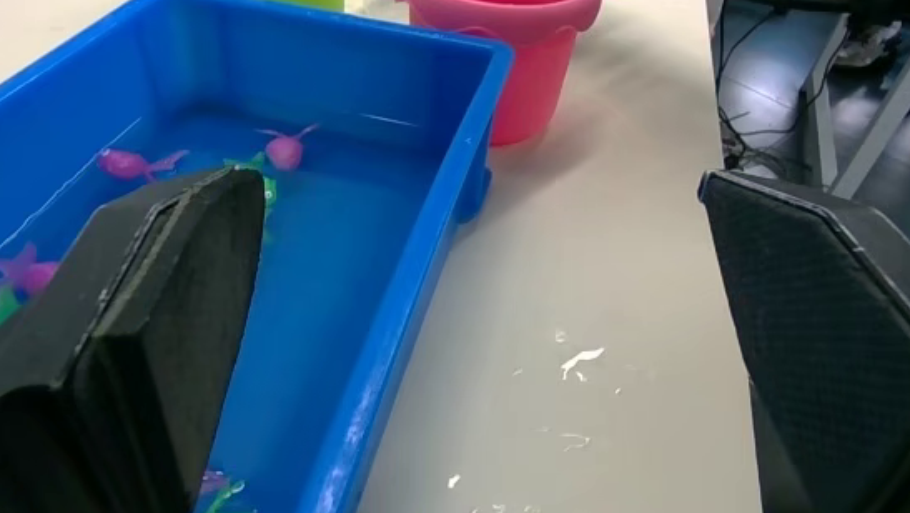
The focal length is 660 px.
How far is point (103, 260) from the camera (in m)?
0.064
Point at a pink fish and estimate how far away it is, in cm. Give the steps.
Position in the image: (125, 165)
Edges: (97, 164), (173, 165)
Size in the image = sqrt((173 - 97)^2 + (165 - 164)^2) = 76 px
Physical size: about 3.6 cm
Depth = focal length * physical size / size in the image = 660 * 3.6 / 76 = 31.3 cm
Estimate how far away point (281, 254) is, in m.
0.298
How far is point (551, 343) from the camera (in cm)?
28.1
